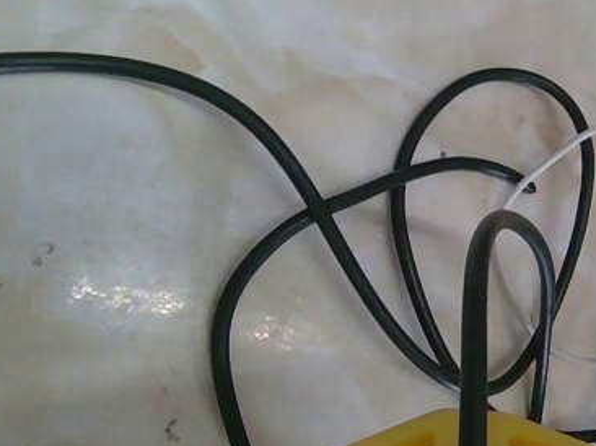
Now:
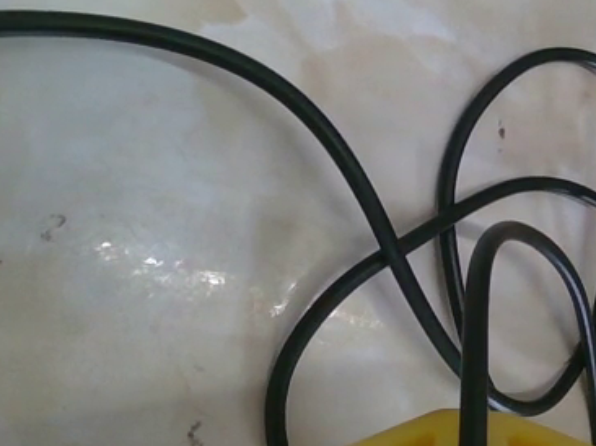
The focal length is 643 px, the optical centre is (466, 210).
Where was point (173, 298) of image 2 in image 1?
[149, 311]
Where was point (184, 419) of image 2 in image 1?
[162, 416]
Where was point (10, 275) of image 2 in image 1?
[8, 296]
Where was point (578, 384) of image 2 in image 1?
[528, 380]
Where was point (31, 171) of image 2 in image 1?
[24, 207]
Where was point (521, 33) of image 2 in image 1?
[458, 66]
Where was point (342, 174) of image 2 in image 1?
[296, 199]
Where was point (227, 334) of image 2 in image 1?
[197, 341]
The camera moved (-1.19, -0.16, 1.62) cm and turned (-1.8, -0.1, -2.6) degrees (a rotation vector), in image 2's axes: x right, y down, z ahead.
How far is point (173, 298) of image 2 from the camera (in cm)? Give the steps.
Match in image 1: (149, 311)
Lens distortion: small
Corrected for the turn = (149, 311) rotated by (1.8, 0.1, 2.6) degrees = (148, 276)
Parallax in x = 148 − 173 = -25 px
Pixels from centre = 148 − 466 = -318 px
Depth = (focal length × move right − pixels from centre × move ahead) ÷ parallax = (643 × (-1.19) − (-318) × 1.62) ÷ (-25) = (-765.17 − (-515.16)) ÷ (-25) = -250.01 ÷ (-25) = 10.0 cm
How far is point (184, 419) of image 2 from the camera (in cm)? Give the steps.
Match in image 1: (162, 416)
Lens distortion: small
Corrected for the turn = (162, 416) rotated by (1.8, 0.1, 2.6) degrees = (158, 380)
Parallax in y = 380 − 419 = -39 px
Pixels from centre = 380 − 210 = 170 px
Depth = (focal length × move down − pixels from centre × move ahead) ÷ parallax = (643 × (-0.16) − 170 × 1.62) ÷ (-39) = (-102.88 − 275.4) ÷ (-39) = -378.28 ÷ (-39) = 9.7 cm
